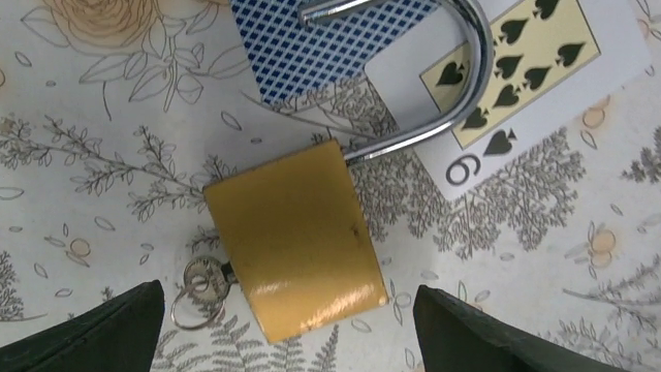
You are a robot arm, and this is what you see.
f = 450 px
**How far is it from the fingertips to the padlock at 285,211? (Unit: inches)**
1

